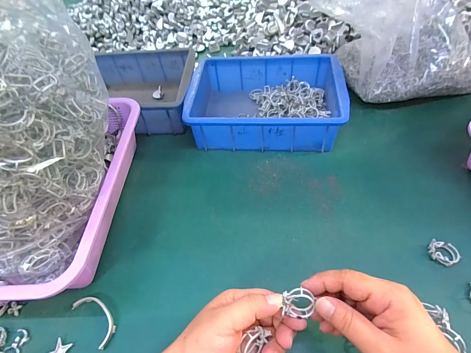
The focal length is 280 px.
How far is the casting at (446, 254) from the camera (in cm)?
32.7
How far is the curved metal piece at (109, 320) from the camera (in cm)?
31.4
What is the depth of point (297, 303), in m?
0.23
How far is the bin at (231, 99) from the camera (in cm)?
47.9
